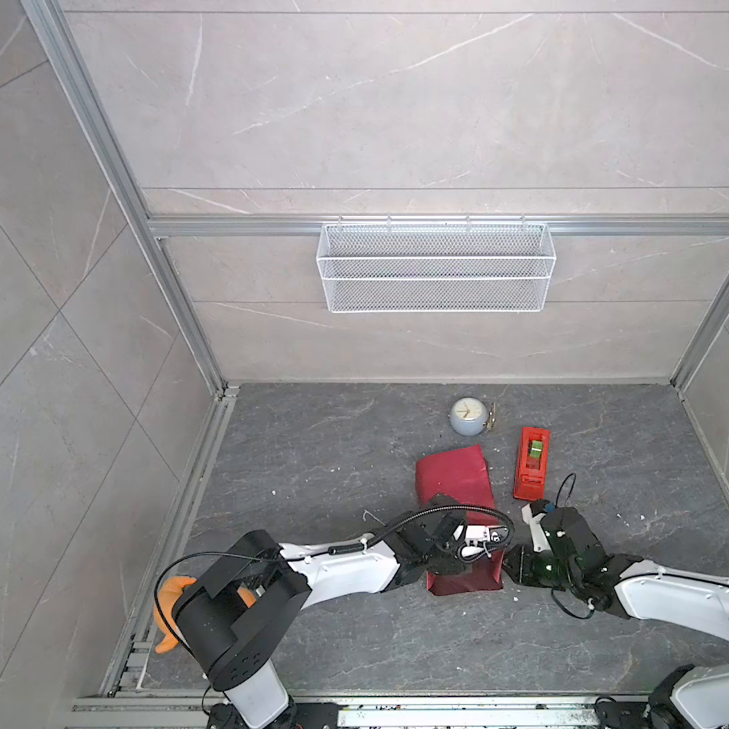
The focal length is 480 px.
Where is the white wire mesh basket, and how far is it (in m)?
(353, 275), 0.952 m
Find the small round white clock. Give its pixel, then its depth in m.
(468, 416), 1.110 m
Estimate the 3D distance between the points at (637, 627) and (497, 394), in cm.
59.5
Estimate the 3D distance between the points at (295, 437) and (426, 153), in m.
0.649
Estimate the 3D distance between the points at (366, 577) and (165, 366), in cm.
71.9
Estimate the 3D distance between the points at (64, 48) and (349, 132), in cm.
41.8
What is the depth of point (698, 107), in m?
0.792
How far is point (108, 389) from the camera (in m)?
0.852
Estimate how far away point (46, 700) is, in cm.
73.5
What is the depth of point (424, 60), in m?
0.736
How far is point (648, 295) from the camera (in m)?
1.074
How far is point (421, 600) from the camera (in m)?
0.879
